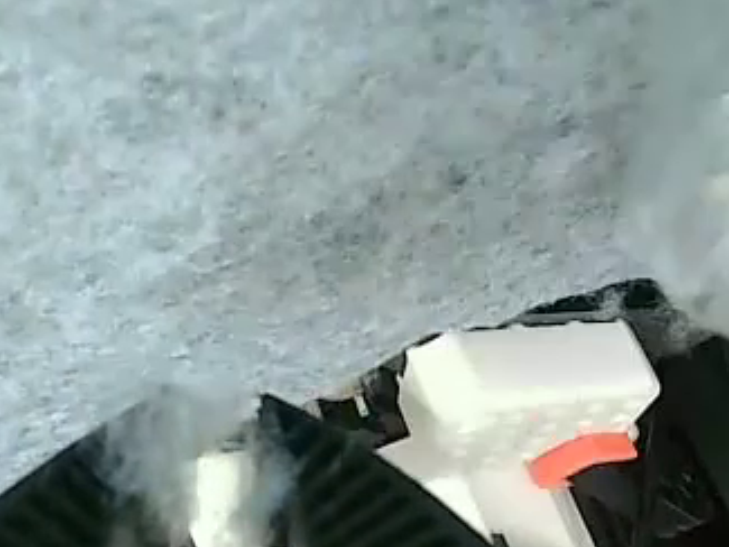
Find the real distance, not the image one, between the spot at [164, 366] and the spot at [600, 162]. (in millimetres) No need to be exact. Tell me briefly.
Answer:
Roughly 72 mm in a straight line.
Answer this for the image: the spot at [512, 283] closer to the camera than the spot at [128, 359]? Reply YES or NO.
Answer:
NO
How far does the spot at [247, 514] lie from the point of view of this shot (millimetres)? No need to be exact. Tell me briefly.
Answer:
Maybe 115 mm.
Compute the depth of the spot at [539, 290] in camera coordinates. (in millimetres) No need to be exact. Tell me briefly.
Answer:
Its depth is about 185 mm.
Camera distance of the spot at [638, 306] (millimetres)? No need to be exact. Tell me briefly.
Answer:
About 208 mm.
